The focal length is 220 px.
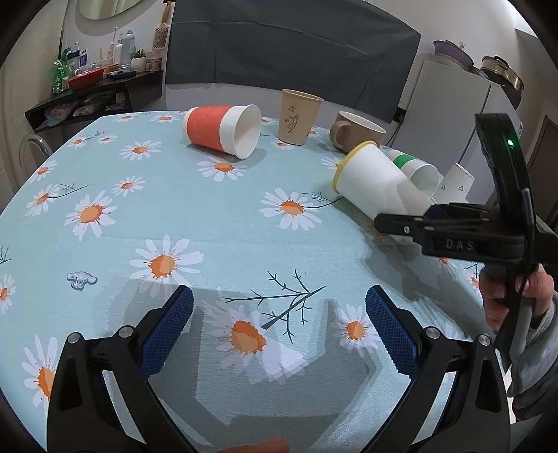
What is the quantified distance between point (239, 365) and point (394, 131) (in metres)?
1.283

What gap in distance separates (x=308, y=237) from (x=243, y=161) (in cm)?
13.7

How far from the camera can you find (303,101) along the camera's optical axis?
11.17 inches

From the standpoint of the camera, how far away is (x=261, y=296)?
136 millimetres

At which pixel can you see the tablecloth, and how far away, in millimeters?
(209, 227), 169 millimeters

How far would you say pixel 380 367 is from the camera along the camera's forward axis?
4.33 inches

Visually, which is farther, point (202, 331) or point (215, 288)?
point (215, 288)

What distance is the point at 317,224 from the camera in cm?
20.1

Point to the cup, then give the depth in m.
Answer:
[375, 186], 0.182 m

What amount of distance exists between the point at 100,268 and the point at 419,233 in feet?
0.781

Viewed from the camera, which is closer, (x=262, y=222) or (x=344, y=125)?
(x=262, y=222)

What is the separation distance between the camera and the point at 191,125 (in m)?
0.235

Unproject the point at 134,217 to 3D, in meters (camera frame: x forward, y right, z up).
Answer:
(0.155, -0.124, 0.008)

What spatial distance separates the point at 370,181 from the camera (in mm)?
183

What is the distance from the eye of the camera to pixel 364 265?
176mm

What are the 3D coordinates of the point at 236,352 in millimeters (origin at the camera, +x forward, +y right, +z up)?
(105, -23, -71)

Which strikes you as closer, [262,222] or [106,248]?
[106,248]

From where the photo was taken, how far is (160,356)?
0.220ft

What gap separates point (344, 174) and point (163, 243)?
0.172 metres
